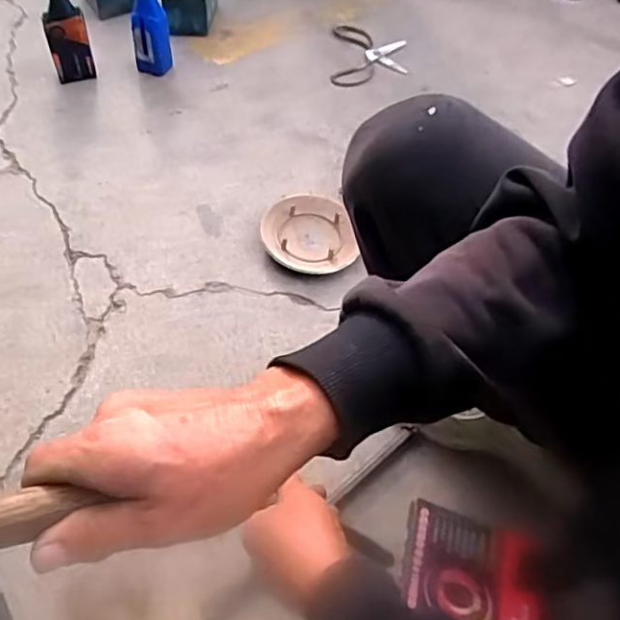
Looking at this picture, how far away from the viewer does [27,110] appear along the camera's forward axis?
1.028 metres

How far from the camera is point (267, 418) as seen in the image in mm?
297

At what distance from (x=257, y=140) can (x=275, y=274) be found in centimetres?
30.9

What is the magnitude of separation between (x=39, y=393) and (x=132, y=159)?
1.454 feet

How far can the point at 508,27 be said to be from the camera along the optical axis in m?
1.268

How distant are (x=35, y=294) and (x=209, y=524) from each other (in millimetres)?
644

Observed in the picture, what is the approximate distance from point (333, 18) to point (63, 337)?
900mm

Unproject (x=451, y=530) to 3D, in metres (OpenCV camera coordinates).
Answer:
(0.134, 0.215, 0.667)

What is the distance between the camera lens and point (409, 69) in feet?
3.788

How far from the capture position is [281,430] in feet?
0.970

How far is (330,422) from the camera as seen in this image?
30.4 centimetres

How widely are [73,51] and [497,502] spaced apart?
1.003m

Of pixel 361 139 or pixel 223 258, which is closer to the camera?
pixel 361 139

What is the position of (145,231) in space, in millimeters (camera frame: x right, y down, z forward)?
(-256, -123, 878)

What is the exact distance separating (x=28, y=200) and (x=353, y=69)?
667mm

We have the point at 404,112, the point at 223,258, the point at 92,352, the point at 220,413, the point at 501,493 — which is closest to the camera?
the point at 220,413

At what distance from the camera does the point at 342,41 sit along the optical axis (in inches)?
46.55

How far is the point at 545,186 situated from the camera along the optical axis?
1.200 feet

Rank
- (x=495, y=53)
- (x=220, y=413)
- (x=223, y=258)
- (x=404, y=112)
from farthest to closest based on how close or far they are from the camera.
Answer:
(x=495, y=53) > (x=223, y=258) > (x=404, y=112) > (x=220, y=413)

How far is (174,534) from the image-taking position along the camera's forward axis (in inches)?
11.00

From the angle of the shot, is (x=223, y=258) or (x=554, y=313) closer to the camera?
(x=554, y=313)

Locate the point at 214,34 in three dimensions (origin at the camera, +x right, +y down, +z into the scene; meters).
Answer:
(-0.202, -0.587, 1.175)

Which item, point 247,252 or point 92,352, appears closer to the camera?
point 92,352
